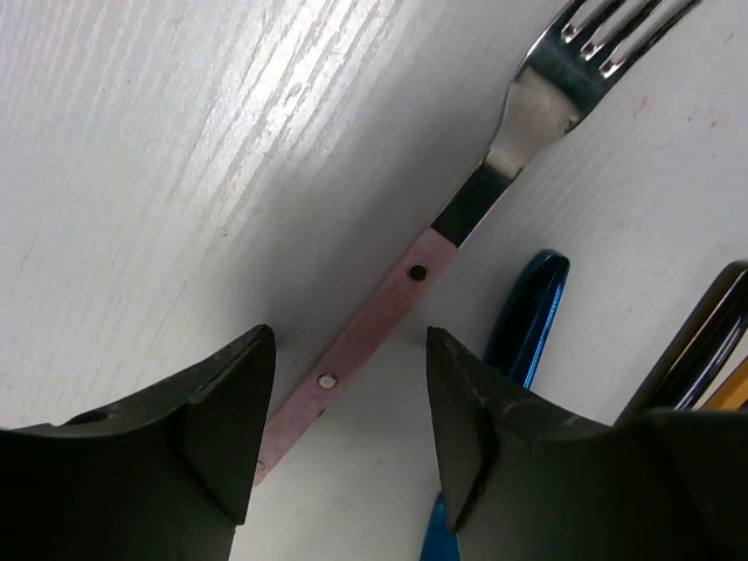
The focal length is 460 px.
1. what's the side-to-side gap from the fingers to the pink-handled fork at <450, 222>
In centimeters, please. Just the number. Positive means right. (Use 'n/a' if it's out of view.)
+3.0
